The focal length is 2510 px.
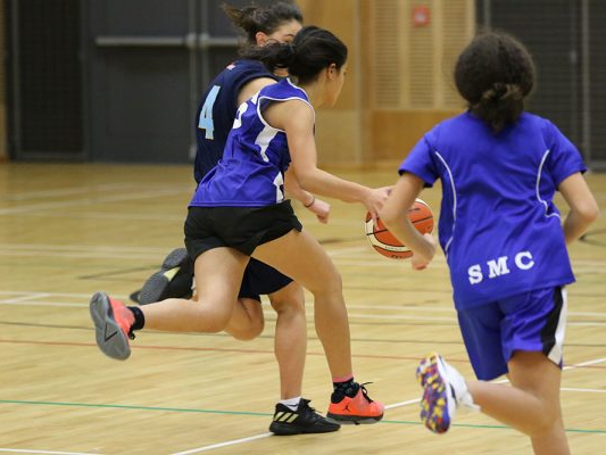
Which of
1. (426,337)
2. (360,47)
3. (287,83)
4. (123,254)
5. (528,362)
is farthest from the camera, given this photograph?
(360,47)

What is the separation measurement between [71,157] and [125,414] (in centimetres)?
2429

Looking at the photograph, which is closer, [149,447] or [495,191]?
[495,191]

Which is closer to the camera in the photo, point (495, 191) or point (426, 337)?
point (495, 191)

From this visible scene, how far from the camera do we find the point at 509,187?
23.2 feet

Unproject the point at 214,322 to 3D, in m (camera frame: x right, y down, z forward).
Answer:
(-0.32, 0.34, 8.95)

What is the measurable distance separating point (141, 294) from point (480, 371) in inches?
111

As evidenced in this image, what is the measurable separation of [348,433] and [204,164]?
1.22m

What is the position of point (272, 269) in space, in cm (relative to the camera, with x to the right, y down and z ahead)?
(-12, 16, 986)

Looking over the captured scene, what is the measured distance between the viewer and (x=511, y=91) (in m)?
7.00

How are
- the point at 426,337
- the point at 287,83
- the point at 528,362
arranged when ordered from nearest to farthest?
the point at 528,362 < the point at 287,83 < the point at 426,337

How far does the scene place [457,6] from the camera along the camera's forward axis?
29.9m

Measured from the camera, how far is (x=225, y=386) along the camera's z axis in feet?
37.1

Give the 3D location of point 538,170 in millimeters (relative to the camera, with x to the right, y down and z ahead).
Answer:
(667, -163, 7120)

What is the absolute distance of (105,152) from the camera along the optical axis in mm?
34031

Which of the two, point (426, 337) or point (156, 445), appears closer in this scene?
point (156, 445)

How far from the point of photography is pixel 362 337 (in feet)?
44.1

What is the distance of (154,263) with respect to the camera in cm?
1842

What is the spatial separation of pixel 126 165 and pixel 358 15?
15.0 ft

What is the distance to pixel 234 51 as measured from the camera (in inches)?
1258

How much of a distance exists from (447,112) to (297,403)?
20.5 m

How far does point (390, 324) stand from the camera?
1407 cm

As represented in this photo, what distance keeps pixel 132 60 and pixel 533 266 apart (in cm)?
2656
